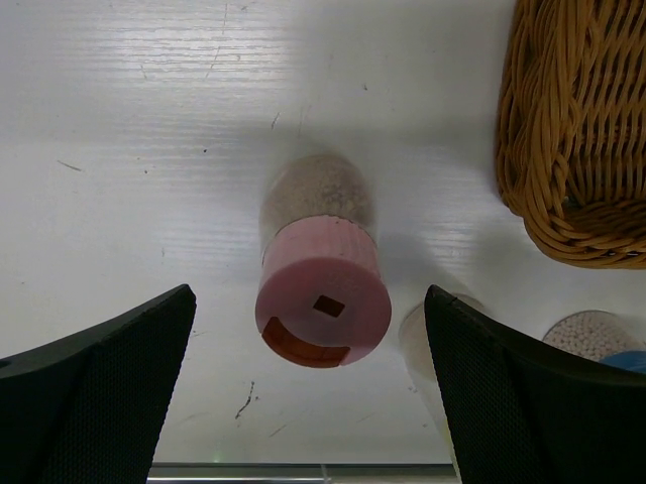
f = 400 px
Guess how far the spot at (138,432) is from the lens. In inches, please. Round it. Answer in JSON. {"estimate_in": 4}
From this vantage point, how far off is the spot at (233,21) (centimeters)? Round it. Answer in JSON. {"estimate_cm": 19}
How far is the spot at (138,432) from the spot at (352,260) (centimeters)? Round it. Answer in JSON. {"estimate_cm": 8}
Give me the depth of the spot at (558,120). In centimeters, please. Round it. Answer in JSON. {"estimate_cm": 15}
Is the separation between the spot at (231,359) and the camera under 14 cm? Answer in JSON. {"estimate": false}
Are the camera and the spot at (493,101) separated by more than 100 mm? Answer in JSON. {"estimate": true}
